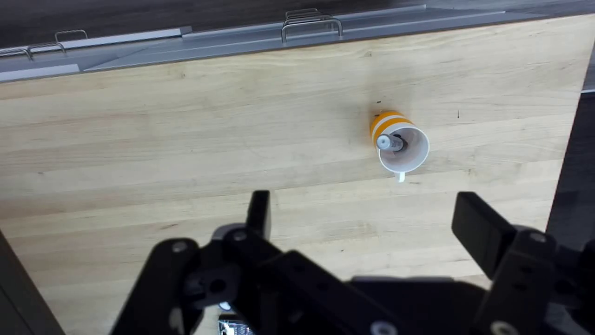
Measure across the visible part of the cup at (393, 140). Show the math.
Real span ≈ 10.1 cm
Endpoints: (372, 120), (420, 165)
Span in pixels = √((420 - 372)² + (165 - 120)²) = 66 px
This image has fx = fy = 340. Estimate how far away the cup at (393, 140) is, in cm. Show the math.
Distance = focal length × real span / span in pixels = 340 × 10.1 / 66 = 52.0 cm
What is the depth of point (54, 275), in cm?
68.5
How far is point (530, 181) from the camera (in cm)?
61.2
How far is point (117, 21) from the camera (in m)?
1.348
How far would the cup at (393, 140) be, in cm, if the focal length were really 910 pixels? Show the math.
Distance = focal length × real span / span in pixels = 910 × 10.1 / 66 = 139.3 cm
